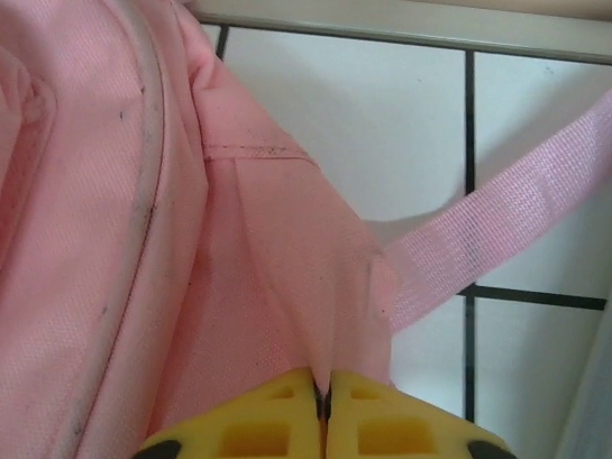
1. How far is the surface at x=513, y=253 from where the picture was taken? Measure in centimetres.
About 14.7 cm.
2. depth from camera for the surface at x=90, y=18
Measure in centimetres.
About 13.2 cm.
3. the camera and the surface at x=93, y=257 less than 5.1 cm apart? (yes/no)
No.
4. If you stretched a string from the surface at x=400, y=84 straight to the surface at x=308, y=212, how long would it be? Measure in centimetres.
About 8.3 cm.
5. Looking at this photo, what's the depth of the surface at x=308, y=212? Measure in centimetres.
About 11.9 cm.
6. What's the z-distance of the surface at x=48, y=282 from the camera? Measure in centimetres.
About 11.3 cm.
